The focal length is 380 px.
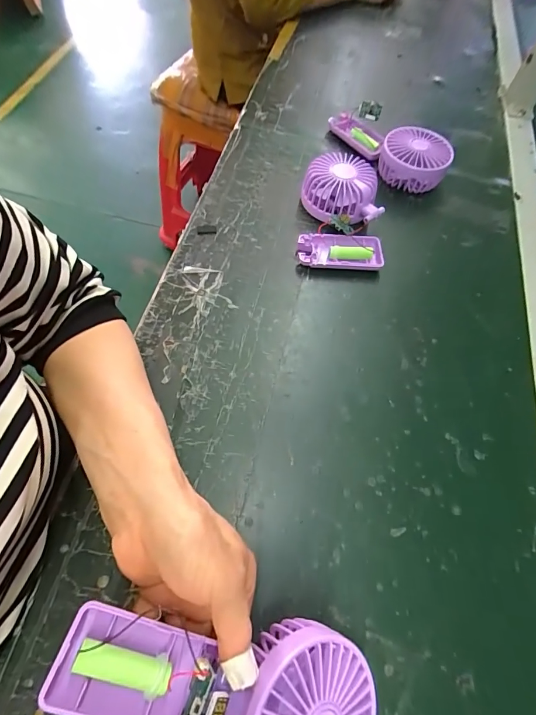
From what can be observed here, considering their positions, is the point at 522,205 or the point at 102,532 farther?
the point at 522,205

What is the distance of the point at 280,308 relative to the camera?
0.396m

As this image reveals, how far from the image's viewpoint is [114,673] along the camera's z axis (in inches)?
7.32

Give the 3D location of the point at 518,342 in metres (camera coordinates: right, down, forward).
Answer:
(0.263, -0.015, 0.396)

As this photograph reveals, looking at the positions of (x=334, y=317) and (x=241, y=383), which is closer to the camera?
(x=241, y=383)

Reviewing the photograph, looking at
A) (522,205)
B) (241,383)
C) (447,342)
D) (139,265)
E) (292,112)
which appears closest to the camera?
(241,383)

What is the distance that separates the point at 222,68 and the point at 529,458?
0.948 metres

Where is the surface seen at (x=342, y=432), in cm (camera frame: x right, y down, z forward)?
(6.6, 6.6, 33.3)

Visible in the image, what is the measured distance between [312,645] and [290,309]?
28.2cm

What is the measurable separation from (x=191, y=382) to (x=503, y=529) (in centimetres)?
29.2

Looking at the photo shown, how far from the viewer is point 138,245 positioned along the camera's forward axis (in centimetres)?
142.0

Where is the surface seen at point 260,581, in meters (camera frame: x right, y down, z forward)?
(-0.006, 0.166, 0.279)

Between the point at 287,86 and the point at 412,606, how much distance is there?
0.682m

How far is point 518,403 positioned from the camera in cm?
36.1

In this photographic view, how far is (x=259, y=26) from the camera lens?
0.737 metres

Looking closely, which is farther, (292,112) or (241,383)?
(292,112)

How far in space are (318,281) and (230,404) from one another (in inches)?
6.95

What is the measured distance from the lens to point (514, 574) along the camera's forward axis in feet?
0.964

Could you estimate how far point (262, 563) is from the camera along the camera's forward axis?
0.934 ft

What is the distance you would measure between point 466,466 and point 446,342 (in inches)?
5.00

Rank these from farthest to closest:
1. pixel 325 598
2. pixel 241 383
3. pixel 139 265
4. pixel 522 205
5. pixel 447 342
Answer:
1. pixel 139 265
2. pixel 522 205
3. pixel 447 342
4. pixel 241 383
5. pixel 325 598

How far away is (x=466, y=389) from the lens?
14.31 inches

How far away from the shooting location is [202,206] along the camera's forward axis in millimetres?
461
